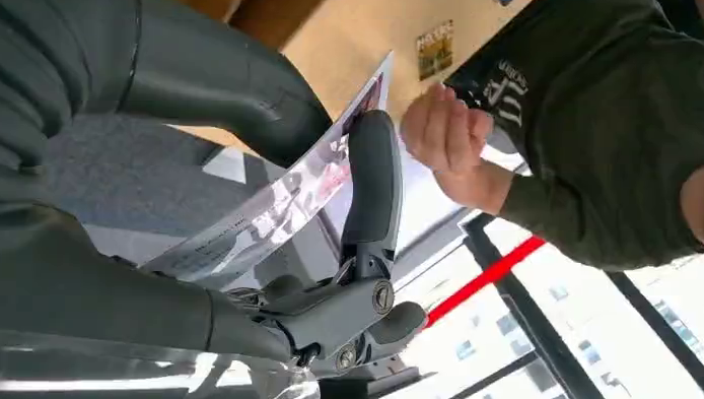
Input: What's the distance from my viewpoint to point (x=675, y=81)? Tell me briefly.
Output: Point (x=675, y=81) sits 0.672 m from the camera.
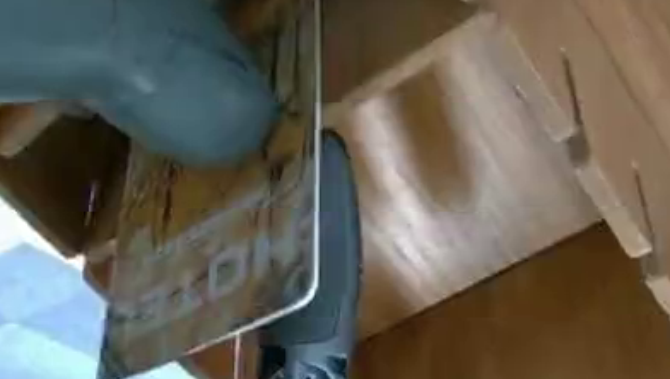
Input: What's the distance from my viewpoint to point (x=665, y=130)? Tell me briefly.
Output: Point (x=665, y=130) sits 0.166 m from the camera.
